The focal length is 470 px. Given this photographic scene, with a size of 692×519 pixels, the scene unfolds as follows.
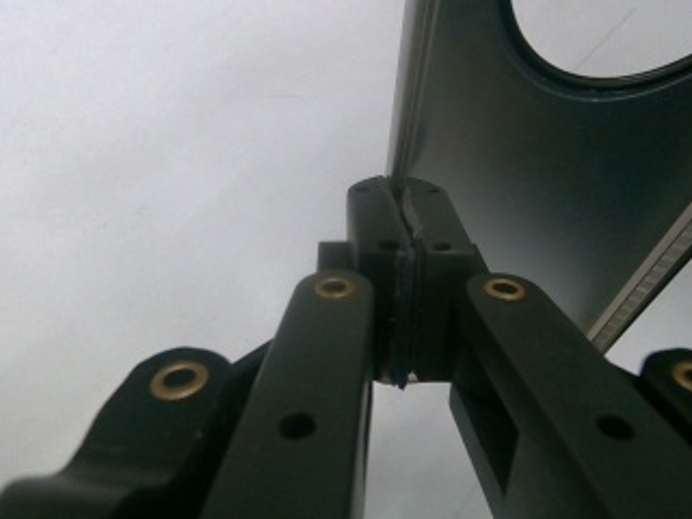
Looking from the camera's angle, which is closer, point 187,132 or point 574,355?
point 574,355

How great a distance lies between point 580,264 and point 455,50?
0.093m

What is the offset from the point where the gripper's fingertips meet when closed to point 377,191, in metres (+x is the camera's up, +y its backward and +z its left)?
(0.012, -0.009, 0.000)

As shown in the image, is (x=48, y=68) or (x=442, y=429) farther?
(x=48, y=68)

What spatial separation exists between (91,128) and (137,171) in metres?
0.036

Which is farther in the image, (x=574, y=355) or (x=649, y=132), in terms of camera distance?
(x=649, y=132)

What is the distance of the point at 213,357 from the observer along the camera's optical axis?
6.8 centimetres

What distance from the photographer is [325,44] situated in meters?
0.295

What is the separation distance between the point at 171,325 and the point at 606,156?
0.576 ft

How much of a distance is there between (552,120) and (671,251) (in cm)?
6.7

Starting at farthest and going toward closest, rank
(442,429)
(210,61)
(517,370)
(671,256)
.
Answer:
(210,61), (442,429), (671,256), (517,370)

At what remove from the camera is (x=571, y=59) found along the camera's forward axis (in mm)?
330

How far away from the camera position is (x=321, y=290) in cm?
8.0

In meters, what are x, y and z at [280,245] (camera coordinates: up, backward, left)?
(0.007, -0.230, 0.032)

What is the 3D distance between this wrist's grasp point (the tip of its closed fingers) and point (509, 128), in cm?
4.4

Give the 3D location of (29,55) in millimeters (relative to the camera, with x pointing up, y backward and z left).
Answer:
(109, -255, 170)

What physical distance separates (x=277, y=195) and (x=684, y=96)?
17.8 centimetres

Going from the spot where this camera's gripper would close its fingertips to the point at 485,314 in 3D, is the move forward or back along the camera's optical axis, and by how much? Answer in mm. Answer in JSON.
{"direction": "back", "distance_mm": 35}

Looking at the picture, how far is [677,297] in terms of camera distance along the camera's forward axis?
0.839 ft

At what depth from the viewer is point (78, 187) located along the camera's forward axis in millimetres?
226

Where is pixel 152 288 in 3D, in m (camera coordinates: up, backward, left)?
(-0.013, -0.211, 0.086)

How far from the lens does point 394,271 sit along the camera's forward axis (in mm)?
89

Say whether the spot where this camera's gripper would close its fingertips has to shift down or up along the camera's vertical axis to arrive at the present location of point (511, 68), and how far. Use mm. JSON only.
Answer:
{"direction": "up", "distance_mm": 39}

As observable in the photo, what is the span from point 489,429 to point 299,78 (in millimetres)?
249

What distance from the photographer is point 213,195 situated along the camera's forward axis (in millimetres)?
236

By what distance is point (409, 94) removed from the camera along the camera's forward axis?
10.4 centimetres

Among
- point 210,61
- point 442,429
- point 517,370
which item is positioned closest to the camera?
point 517,370
